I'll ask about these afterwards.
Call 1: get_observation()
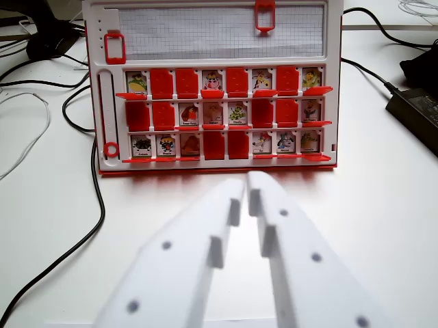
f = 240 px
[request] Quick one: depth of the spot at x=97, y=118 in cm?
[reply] Approx. 29.4 centimeters.
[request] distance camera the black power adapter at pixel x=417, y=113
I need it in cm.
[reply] Approx. 34.6 centimeters.
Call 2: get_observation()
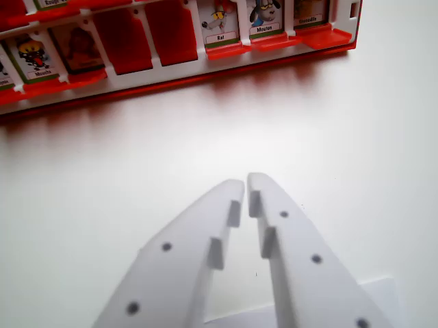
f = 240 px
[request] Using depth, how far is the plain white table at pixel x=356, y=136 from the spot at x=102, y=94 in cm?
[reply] Approx. 18.6 centimeters.
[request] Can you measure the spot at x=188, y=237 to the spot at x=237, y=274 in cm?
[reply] Approx. 10.5 centimeters.
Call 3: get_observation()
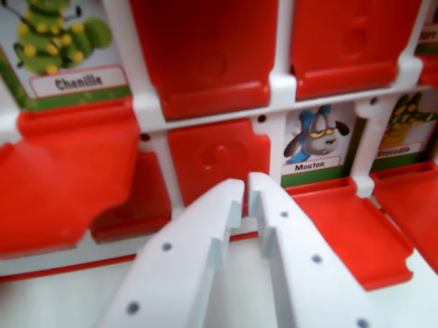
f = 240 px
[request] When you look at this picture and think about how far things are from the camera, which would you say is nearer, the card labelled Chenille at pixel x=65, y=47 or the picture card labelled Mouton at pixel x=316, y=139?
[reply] The card labelled Chenille.
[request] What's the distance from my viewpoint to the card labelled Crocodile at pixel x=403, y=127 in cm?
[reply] Approx. 7.9 centimeters.
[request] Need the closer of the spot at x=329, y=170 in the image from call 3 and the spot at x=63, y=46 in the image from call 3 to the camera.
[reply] The spot at x=63, y=46 in the image from call 3.
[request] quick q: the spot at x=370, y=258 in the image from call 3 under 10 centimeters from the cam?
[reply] Yes.
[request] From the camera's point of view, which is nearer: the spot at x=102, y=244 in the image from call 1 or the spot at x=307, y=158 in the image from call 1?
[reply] The spot at x=102, y=244 in the image from call 1.
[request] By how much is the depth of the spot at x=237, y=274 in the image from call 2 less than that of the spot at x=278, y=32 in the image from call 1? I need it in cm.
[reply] 13.3 centimeters.
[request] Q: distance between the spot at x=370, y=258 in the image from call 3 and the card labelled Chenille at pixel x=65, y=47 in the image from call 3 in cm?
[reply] Approx. 8.7 centimeters.
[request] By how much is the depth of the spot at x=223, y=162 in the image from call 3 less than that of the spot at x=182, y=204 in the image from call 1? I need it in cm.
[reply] 21.5 centimeters.
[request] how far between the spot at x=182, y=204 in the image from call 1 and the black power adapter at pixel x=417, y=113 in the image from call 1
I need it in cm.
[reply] Approx. 36.0 centimeters.
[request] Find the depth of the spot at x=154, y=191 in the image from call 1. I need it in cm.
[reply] Approx. 29.4 centimeters.
